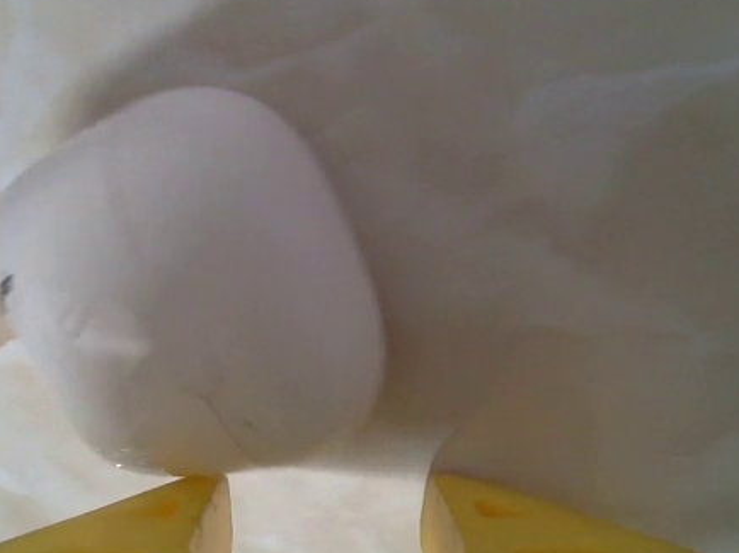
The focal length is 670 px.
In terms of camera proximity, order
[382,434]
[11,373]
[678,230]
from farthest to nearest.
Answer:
[11,373], [382,434], [678,230]

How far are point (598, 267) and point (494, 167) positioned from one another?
0.63 inches

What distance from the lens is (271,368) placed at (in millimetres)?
75

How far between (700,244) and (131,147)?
6.2cm

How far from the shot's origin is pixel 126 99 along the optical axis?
3.39 inches

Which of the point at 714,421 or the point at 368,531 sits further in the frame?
the point at 368,531

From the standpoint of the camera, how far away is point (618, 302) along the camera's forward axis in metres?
0.076

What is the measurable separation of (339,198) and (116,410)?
0.120 ft

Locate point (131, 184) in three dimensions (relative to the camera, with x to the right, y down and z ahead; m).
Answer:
(-0.026, -0.010, 0.072)

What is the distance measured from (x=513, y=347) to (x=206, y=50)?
0.171 feet

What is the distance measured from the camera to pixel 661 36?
0.066 metres

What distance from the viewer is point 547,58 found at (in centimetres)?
6.9

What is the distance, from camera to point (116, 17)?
0.082 meters

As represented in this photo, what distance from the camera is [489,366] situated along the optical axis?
8.4 cm

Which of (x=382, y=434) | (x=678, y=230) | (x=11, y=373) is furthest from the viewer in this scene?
(x=11, y=373)

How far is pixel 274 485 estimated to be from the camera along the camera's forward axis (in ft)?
0.336

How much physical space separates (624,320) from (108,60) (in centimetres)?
7.1

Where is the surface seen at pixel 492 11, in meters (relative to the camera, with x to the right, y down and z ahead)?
(0.013, -0.027, 0.069)

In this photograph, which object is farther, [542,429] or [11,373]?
[11,373]

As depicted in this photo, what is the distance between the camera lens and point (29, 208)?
7.4 cm

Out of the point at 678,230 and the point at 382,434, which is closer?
the point at 678,230

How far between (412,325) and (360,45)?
35 mm

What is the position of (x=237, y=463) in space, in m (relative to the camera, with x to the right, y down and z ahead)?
(-0.016, 0.023, 0.082)
